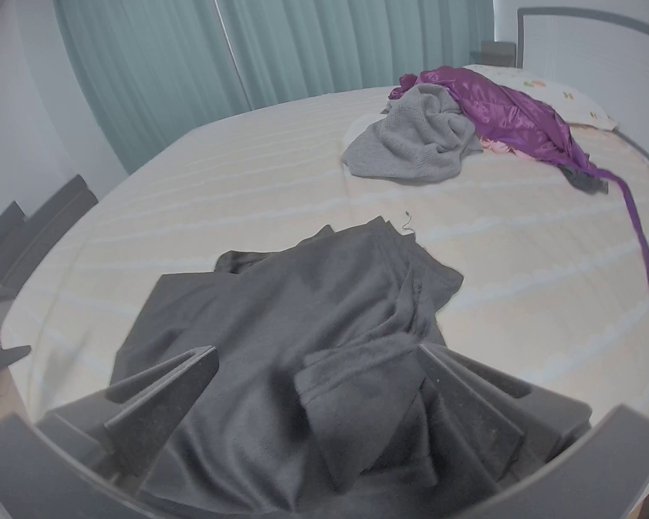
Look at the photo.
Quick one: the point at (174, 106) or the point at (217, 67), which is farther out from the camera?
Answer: the point at (174, 106)
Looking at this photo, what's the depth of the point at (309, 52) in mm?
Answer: 997mm
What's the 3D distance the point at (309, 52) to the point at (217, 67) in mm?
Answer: 642mm
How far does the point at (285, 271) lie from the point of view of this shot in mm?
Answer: 193mm
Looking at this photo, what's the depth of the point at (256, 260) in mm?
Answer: 214mm
